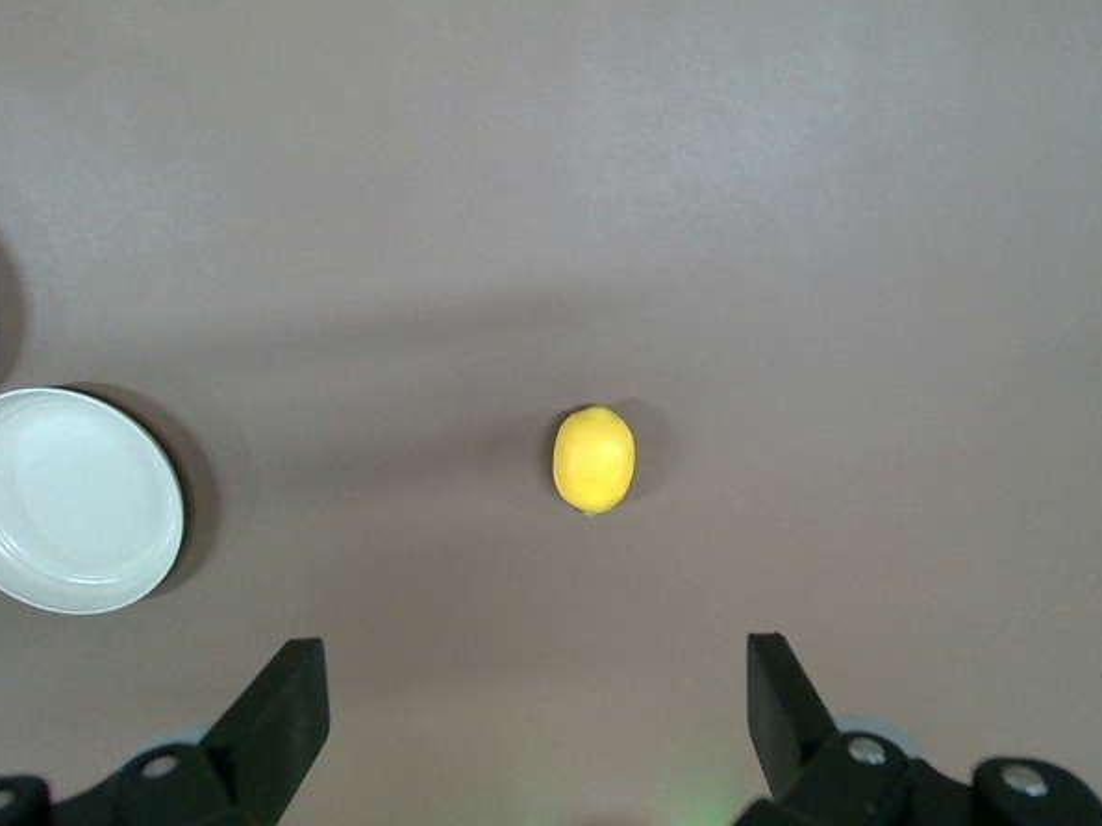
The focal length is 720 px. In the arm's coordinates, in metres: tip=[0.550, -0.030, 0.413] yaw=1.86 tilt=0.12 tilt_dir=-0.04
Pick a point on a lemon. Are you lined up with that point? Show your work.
Lemon: at (595, 445)
Spot straight below the gripper: (586, 341)
Offset right in the picture ≈ 0.007 m
Offset up in the picture ≈ -0.070 m
Picture right, in the arm's axes = (cos(yaw), sin(yaw)) = (cos(1.86), sin(1.86)) = (-0.285, 0.958)
Picture up, in the arm's axes = (-sin(yaw), cos(yaw)) = (-0.958, -0.285)
Move = offset right × picture right + offset up × picture up = 0.007 × (-0.285, 0.958) + (-0.070) × (-0.958, -0.285) = (0.065, 0.027) m
Goal = tip + move = (0.550, -0.030) + (0.065, 0.027) = (0.615, -0.003) m
Length of the move = √(0.065² + 0.027²) = 0.070 m
Lined up (within 0.02 m)? 0.070 ≥ 0.02, so no
